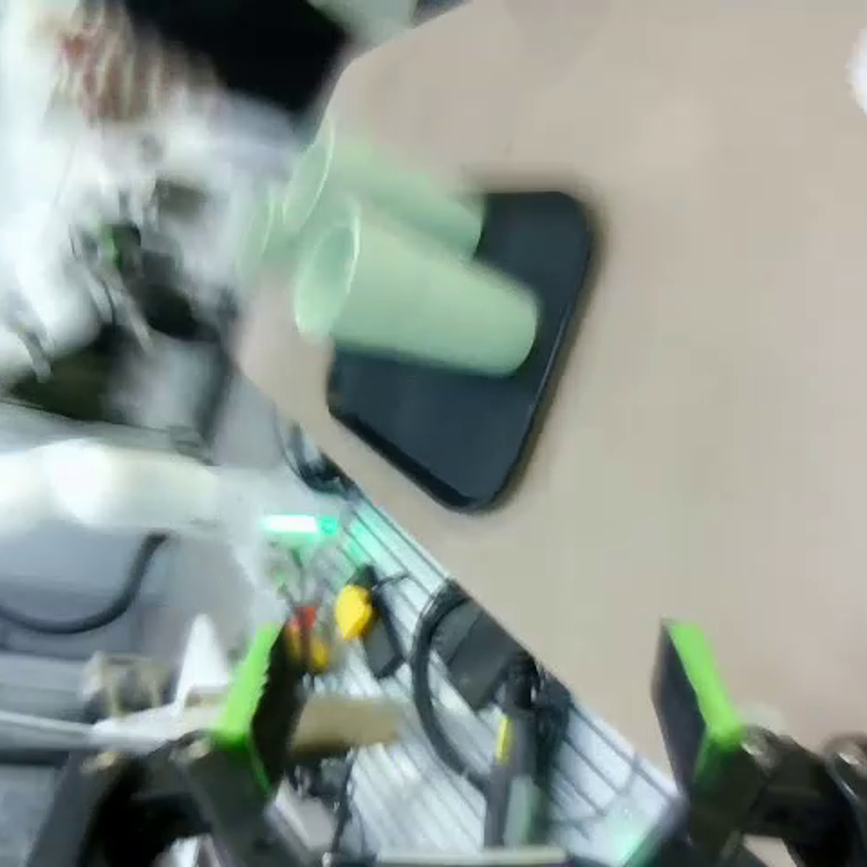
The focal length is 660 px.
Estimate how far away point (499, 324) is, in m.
0.448
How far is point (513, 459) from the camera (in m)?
0.451
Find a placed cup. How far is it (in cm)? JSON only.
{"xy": [380, 289], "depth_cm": 38.2}
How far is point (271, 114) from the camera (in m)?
1.560
